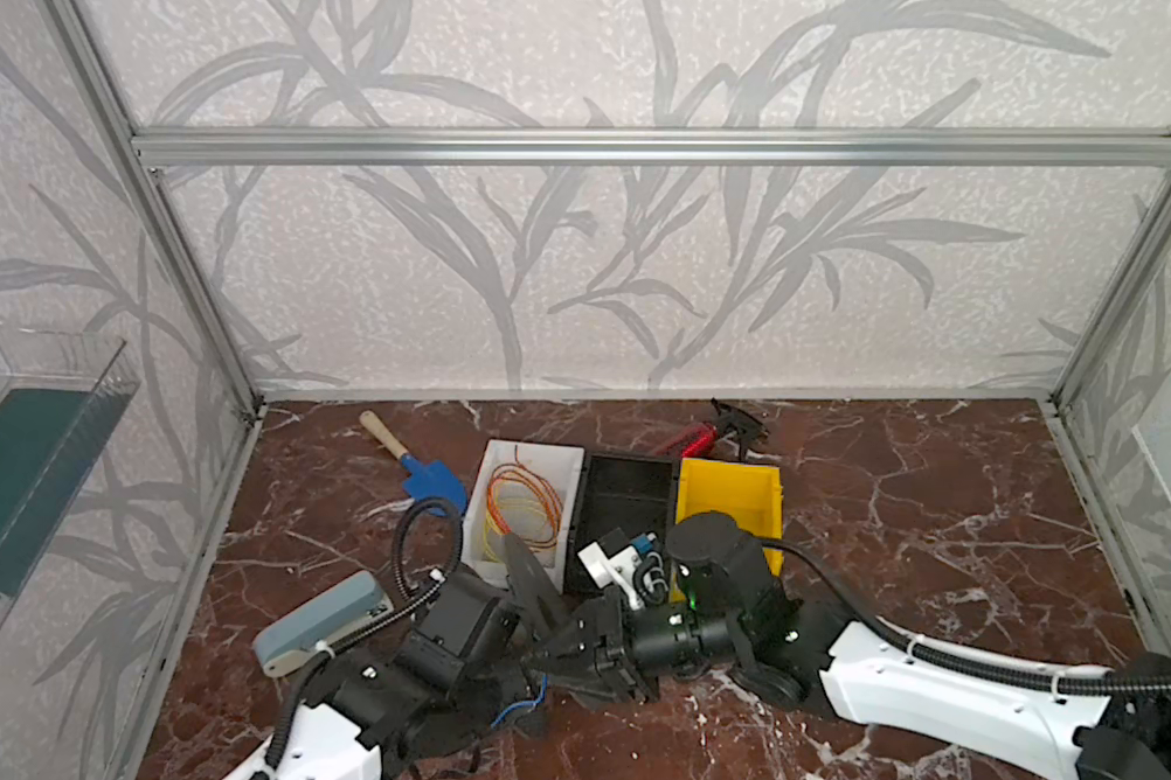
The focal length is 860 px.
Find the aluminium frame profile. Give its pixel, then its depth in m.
(1093, 150), 0.962 m
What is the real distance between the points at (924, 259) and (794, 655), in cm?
70.0
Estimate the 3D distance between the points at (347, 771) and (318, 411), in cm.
79.5
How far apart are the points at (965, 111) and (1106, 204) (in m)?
0.24
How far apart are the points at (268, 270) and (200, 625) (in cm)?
45.3
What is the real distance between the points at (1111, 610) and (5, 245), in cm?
123.7
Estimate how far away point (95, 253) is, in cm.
93.3
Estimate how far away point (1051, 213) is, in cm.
106.1
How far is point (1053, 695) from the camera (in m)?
0.50
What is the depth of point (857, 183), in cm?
103.4
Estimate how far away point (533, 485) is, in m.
1.09
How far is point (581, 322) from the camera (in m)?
1.19
